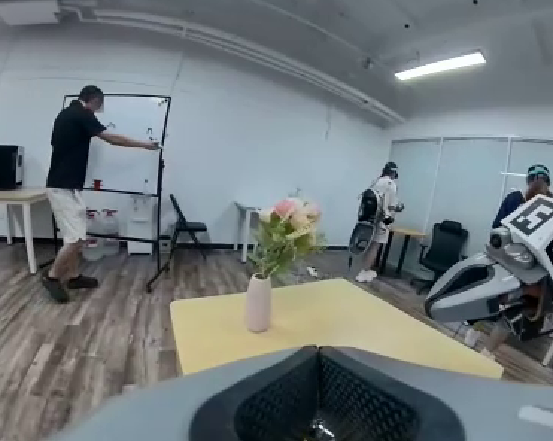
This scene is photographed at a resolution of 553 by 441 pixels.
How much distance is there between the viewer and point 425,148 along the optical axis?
134.08 inches

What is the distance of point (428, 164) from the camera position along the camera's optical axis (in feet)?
10.922

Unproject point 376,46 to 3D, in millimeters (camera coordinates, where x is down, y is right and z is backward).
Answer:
(-2766, 1431, -2829)

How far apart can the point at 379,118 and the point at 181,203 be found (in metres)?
4.084

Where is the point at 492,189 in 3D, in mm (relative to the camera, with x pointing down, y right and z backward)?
(-511, 3037, -2315)

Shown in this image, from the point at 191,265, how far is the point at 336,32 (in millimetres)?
3886

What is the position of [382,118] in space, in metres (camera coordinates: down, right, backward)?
(-2.216, 2.159, -4.216)

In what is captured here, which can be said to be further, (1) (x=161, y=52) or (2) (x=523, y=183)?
(1) (x=161, y=52)

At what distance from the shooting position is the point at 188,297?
6.619 feet

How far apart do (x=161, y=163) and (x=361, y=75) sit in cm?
355.0

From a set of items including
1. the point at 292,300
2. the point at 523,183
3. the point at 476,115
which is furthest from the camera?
the point at 476,115

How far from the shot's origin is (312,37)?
117.46 inches

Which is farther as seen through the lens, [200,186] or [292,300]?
[200,186]

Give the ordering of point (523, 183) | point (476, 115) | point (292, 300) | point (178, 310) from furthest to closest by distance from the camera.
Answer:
point (476, 115) > point (523, 183) > point (292, 300) > point (178, 310)

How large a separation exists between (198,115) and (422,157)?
3.743m

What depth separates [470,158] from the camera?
8.718 ft

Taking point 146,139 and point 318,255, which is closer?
point 146,139

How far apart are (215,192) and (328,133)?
2.214m

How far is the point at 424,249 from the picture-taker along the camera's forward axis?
2.965 m

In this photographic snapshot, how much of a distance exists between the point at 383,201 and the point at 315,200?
143.6cm

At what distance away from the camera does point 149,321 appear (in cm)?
157.3

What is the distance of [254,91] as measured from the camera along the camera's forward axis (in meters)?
3.320

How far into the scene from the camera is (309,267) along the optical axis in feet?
10.628
